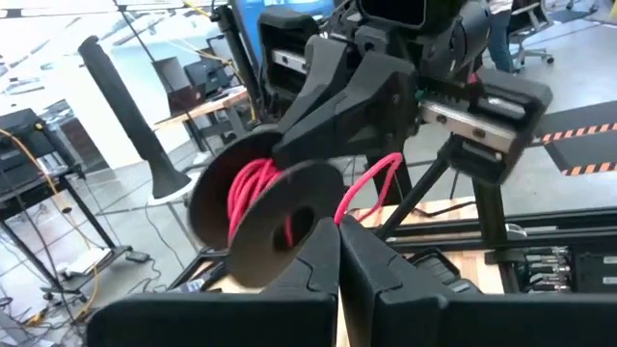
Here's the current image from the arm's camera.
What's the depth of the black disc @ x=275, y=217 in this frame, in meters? 0.136 m
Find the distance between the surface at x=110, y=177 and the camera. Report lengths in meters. 5.036 m
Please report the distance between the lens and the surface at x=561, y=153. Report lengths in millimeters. 2022 mm
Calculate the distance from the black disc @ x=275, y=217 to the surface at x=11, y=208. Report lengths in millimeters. 3174 mm
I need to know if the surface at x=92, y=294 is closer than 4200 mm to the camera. Yep
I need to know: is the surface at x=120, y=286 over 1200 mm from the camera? Yep
